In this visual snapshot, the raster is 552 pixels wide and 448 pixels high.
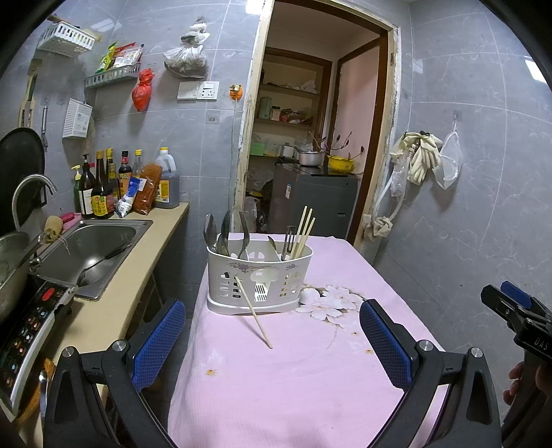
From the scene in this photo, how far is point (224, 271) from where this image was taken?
33.7 centimetres

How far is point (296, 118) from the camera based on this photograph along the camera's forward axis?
77.38 inches

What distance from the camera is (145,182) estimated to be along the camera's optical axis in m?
0.703

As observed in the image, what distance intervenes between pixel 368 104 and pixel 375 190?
785 millimetres

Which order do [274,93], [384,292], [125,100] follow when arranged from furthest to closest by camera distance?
[274,93] > [125,100] > [384,292]

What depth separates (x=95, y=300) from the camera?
31.1cm

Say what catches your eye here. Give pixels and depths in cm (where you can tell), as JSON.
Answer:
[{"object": "chopstick", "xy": [253, 312]}, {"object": "counter", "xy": [311, 379], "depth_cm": 27.2}, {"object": "caddy", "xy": [259, 276], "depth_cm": 34.6}]

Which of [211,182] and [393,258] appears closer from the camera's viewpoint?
[211,182]

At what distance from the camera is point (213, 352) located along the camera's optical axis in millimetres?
298

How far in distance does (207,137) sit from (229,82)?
26.3cm

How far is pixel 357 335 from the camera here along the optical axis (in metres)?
0.357

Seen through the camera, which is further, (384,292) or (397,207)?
(397,207)

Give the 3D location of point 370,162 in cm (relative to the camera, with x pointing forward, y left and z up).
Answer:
(104.9, -54.8, 43.7)

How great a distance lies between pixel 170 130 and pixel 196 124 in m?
0.115

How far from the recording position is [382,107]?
2.869ft

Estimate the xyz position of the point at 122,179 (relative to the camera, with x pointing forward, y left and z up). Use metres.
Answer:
(0.721, 0.646, 0.263)

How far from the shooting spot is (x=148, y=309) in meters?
0.967

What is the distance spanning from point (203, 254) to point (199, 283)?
18.6 centimetres
